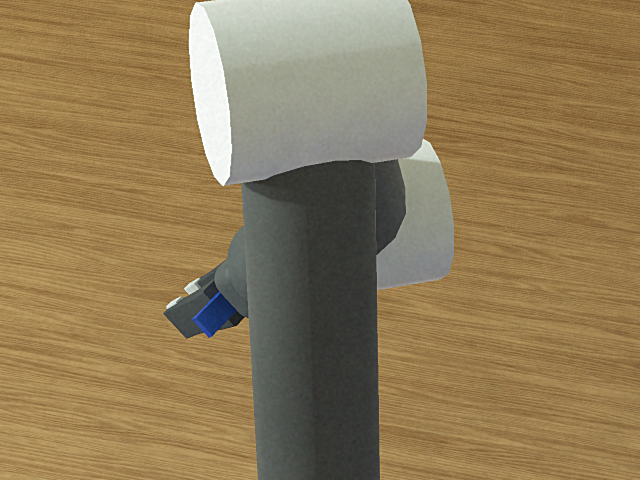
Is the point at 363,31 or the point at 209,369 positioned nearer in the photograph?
the point at 363,31

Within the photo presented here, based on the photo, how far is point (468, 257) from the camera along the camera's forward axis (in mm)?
2478

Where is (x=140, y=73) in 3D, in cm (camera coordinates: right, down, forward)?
(-28.1, -26.0, 279.4)

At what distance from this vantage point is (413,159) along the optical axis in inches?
36.83

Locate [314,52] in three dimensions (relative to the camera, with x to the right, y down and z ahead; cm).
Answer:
(-0.2, -7.6, 72.8)

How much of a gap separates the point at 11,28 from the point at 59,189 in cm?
43.0

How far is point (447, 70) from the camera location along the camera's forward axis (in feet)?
9.269

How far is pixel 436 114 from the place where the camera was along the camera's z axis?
273.4 cm

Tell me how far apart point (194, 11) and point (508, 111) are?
2.018 meters

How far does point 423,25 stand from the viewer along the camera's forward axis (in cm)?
292.2

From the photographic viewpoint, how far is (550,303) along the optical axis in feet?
7.906

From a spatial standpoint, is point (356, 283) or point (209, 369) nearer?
point (356, 283)

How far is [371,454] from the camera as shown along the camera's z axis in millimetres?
840

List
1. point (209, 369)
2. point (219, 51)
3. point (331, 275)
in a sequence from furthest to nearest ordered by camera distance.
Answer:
point (209, 369), point (331, 275), point (219, 51)

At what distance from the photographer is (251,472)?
85.02 inches

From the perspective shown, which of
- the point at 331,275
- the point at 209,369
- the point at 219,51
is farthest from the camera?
the point at 209,369

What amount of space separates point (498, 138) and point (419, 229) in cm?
178.6

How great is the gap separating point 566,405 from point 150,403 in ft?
1.723

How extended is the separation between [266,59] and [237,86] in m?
0.016

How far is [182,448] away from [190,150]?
60.2 centimetres

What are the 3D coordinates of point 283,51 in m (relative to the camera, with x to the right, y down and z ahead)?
(-0.015, -0.077, 0.726)

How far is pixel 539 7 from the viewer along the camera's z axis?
9.758ft
